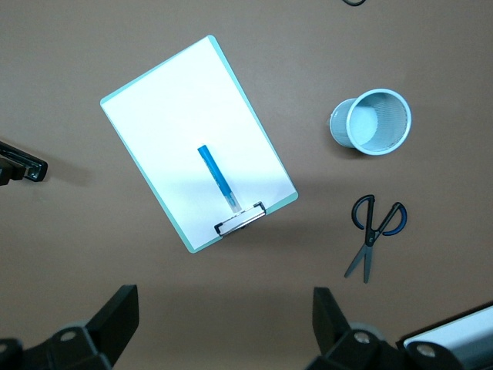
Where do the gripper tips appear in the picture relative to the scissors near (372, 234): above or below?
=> In the picture, the gripper tips are below the scissors near (372, 234).
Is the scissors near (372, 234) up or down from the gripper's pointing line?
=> To aim directly at the scissors near (372, 234), the end effector must shift, in its own frame, down.
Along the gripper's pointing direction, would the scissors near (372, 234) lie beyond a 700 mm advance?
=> nope
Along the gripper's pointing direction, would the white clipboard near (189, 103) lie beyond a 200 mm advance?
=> yep
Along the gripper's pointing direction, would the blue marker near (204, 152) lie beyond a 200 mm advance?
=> yep
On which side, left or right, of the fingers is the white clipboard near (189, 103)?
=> I'd say left.
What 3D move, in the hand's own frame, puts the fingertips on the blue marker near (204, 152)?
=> You'd move 0.059 m to the left, 0.077 m up and 0.347 m forward.
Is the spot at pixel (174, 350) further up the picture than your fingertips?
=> Nope.
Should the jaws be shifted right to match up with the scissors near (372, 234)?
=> yep
